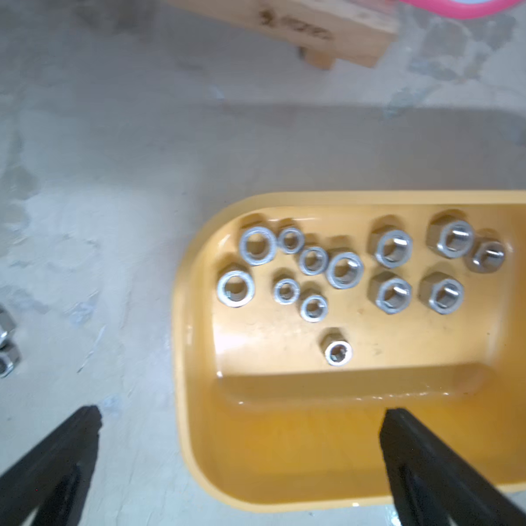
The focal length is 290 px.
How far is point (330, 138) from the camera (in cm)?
18.5
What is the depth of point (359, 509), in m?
0.252
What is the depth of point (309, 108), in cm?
18.0
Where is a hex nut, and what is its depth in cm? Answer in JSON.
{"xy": [391, 291], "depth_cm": 20.3}
